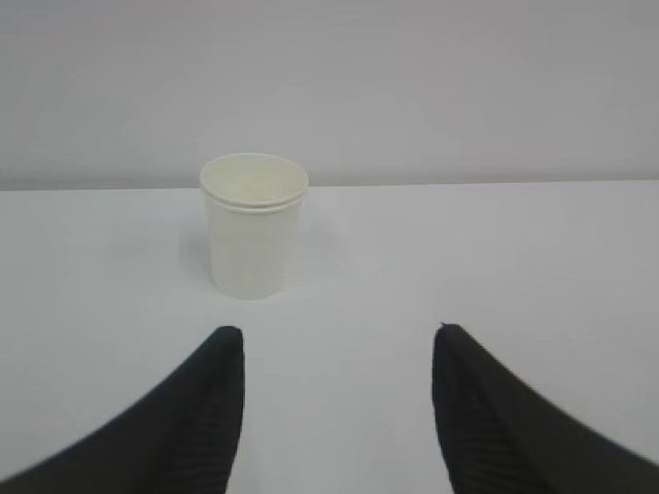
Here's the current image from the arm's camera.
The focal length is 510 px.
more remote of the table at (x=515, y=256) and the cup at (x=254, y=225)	the table
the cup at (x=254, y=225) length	103 mm
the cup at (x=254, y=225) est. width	58 mm
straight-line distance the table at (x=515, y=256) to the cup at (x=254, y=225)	251 mm
